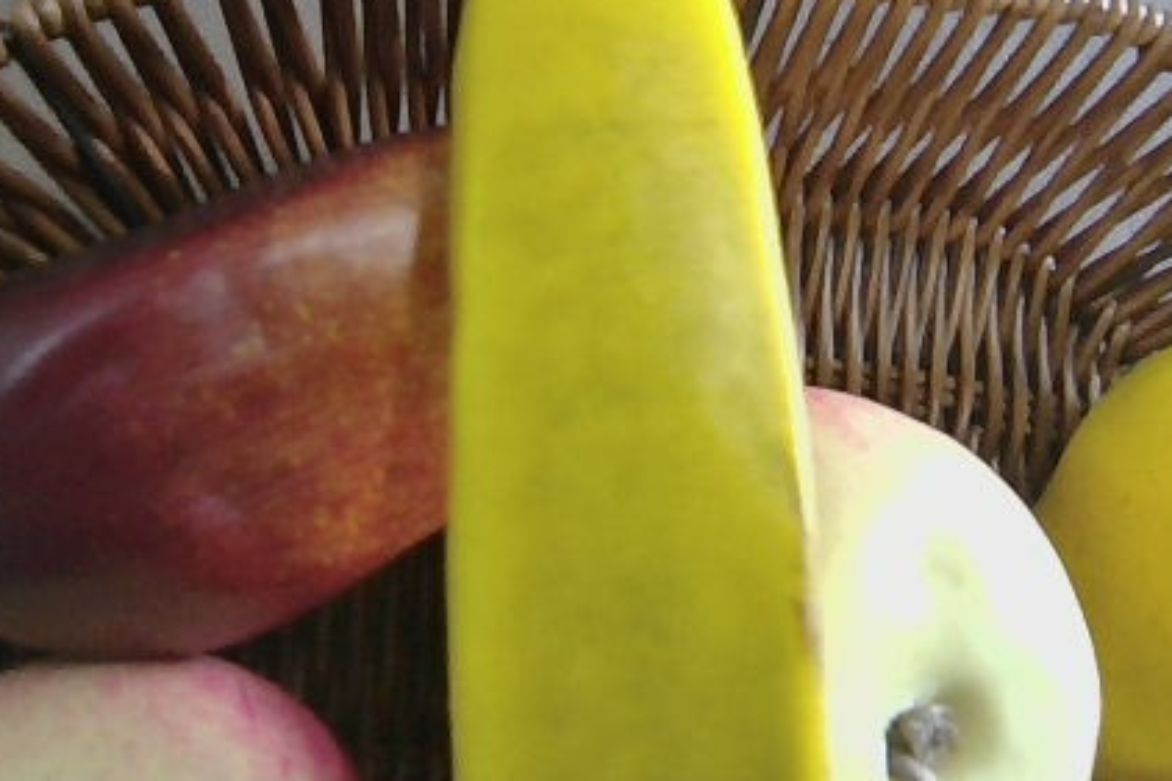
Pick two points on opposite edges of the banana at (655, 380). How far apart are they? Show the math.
Actual span ~ 3.2 cm
Endpoints: (455, 392), (799, 372)
Span in pixels = sqrt((799 - 455)**2 + (392 - 372)**2) = 345 px
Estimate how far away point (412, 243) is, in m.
0.17
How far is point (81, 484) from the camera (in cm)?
15.7
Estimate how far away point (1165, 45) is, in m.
0.20
